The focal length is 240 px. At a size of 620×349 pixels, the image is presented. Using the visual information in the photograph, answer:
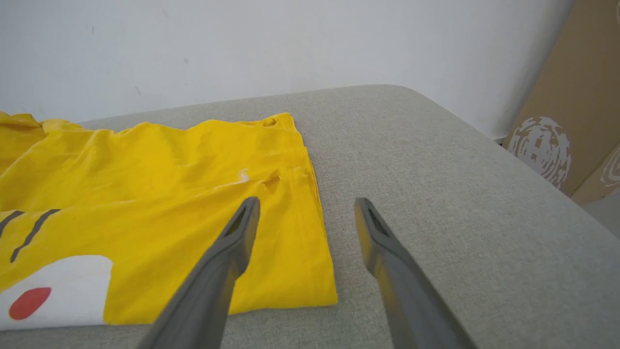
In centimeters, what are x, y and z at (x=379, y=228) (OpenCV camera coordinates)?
(2.6, 2.0, 8.8)

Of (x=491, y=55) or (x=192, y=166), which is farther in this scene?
(x=491, y=55)

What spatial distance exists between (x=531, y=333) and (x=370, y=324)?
9.8 cm

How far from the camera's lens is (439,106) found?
372mm

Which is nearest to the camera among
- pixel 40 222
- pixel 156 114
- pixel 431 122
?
pixel 40 222

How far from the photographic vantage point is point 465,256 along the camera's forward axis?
0.558 feet

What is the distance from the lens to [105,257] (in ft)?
0.538

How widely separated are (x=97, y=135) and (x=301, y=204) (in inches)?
10.12

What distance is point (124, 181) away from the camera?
223 mm

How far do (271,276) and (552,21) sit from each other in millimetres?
892

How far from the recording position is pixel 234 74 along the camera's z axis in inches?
21.16

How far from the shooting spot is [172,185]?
214 millimetres

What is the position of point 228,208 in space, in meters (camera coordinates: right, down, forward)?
(-0.065, 0.029, 0.193)

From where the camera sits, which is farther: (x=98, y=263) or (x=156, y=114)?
(x=156, y=114)

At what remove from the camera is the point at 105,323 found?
0.136 m

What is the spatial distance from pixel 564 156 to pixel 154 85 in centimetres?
99.5

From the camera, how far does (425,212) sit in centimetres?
19.8
